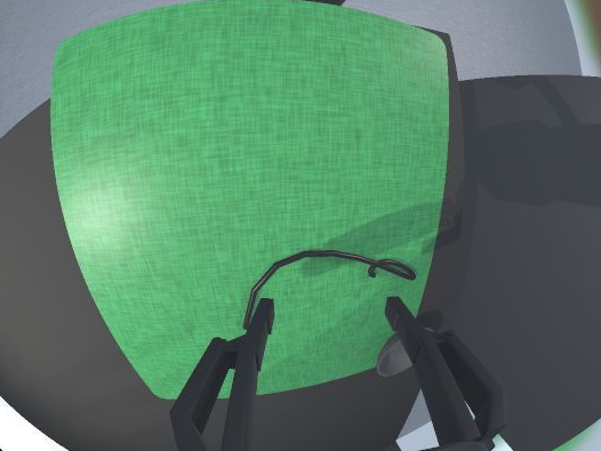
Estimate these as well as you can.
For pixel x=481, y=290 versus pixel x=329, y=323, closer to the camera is pixel x=329, y=323.
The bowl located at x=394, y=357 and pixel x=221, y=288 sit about 237 millimetres from each other.
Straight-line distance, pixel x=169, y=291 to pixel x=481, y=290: 780 millimetres.
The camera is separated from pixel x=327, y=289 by 198 millimetres.
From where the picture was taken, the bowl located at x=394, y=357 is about 262 millimetres away.
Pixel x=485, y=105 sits 404 millimetres from the camera.
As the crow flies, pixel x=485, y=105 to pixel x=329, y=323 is 595 millimetres.
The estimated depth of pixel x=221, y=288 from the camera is 174 millimetres.
